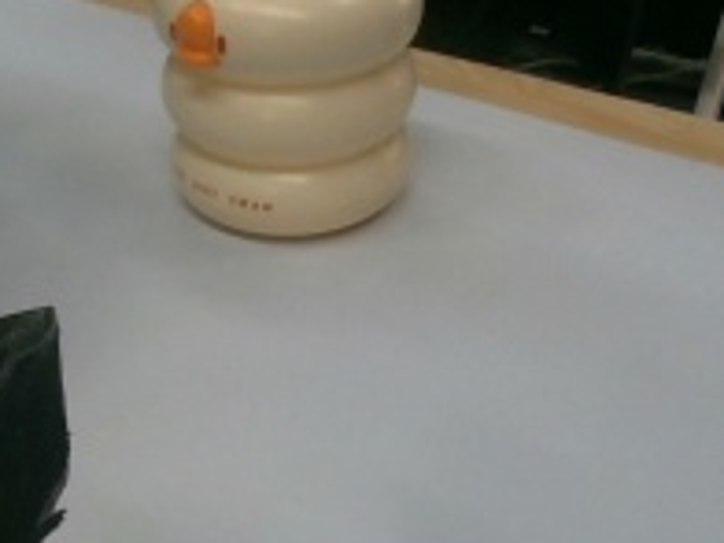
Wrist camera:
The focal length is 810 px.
Query: How far is the surface at (349,238) from the surface at (201,500)?
Result: approx. 5.5 inches
Query: How far is the surface at (629,234) from the surface at (404,378)?
Result: approx. 5.1 inches
Query: How far is the surface at (419,434) from the surface at (179,238)?
Result: approx. 5.5 inches
Query: How far from the camera would you say the surface at (201,500) is?
Result: approx. 8.7 inches
Query: For my depth test, please say which of the surface at (419,434) and the surface at (349,238) is the farther object.
Result: the surface at (349,238)
Query: the depth at the surface at (404,378)?
Result: approx. 10.4 inches
